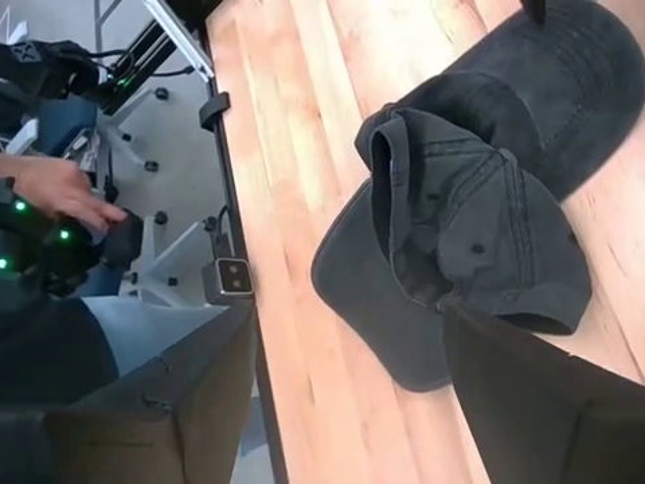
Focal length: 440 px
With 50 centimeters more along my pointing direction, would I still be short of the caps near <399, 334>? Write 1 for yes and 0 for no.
0
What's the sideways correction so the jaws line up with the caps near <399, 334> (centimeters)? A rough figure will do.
right 6
